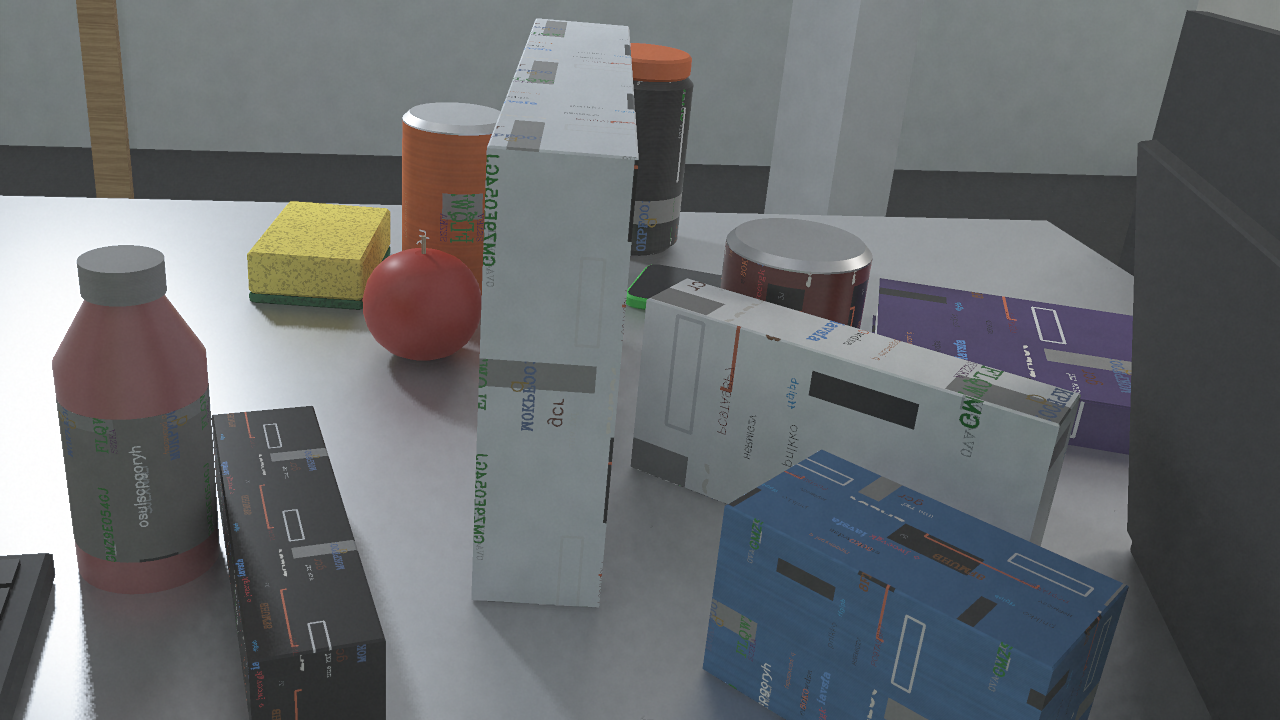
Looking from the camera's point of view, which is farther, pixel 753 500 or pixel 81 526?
pixel 81 526

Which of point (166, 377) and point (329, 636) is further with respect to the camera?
point (166, 377)

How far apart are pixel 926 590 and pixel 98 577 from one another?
0.318 meters

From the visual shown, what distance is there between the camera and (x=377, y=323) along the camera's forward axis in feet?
2.169

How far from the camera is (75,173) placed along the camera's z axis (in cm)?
360.1

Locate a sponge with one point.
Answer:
(318, 255)

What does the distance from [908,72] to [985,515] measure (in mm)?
1552

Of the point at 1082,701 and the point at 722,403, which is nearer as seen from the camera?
the point at 1082,701

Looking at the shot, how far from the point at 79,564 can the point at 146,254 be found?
0.131 meters

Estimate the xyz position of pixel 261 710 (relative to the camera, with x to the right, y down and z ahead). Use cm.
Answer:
(-12.6, 11.6, 39.6)

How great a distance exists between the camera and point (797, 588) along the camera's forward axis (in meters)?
0.416

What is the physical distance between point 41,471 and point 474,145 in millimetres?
297

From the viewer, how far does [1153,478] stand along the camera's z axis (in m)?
0.512

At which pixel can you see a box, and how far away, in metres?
(553,315), 0.434 metres

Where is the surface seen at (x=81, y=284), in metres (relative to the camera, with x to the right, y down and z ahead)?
(-0.204, -0.028, 0.435)

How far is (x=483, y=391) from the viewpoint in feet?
1.464

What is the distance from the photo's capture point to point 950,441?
1.640 ft

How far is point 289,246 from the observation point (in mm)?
745

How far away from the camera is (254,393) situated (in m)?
0.634
